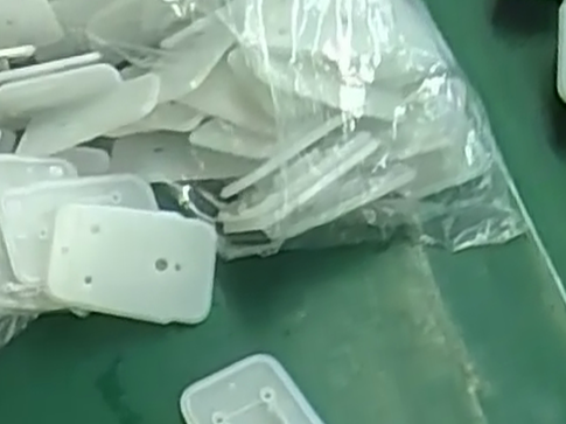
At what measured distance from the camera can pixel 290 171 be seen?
1.188 feet

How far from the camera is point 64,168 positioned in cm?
37.5

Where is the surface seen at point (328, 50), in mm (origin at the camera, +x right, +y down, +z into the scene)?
(18, -66, 374)

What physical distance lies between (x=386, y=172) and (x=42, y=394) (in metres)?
0.164

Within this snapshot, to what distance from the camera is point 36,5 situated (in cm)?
39.4

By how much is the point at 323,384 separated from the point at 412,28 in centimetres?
15.8

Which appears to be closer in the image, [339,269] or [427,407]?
[427,407]

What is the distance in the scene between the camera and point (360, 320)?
36.2 centimetres

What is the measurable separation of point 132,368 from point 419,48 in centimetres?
17.9

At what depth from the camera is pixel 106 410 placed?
0.342m

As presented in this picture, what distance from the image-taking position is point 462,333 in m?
0.358

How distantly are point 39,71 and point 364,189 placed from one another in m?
0.157

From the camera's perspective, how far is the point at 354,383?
0.348m

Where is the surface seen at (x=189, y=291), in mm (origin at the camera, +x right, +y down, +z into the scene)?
(-38, 32, 366)

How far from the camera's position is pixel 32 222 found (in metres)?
0.356

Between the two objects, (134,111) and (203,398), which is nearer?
(203,398)

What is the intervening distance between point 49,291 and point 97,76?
0.104 meters

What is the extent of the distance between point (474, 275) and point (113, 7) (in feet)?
0.642

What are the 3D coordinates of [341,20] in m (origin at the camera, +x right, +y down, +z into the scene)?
(0.024, -0.080, 0.381)

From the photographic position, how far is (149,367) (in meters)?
0.352
